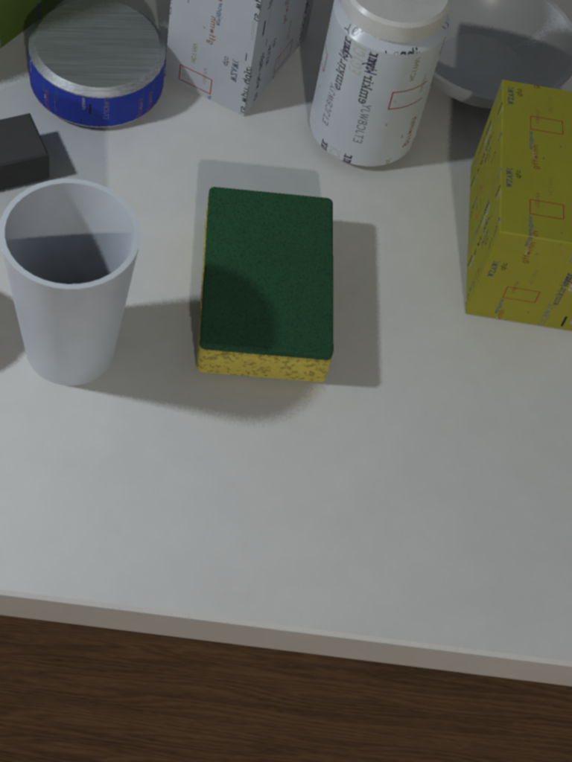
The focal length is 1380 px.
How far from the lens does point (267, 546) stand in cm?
72.3

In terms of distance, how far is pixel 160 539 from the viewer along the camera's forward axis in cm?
71.7

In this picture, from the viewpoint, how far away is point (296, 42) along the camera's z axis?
3.003ft

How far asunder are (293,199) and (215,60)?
0.113 metres

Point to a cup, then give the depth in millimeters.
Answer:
(69, 251), 742 millimeters

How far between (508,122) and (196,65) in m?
0.204

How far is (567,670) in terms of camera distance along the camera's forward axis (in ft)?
2.347

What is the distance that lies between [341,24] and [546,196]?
0.154m

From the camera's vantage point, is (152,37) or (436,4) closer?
(436,4)

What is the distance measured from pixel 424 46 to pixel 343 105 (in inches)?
2.57

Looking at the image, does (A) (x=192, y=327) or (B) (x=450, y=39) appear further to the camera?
(B) (x=450, y=39)

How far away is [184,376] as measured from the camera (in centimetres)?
77.3

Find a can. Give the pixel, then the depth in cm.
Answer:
(96, 62), 84.6 cm

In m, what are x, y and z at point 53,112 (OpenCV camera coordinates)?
(-0.144, -0.167, 0.858)

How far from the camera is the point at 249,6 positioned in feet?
2.662

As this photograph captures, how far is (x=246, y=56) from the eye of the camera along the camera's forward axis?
33.21 inches

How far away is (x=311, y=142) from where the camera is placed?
88.1 centimetres

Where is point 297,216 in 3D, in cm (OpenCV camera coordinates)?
(0.7, -9.6, 80.8)
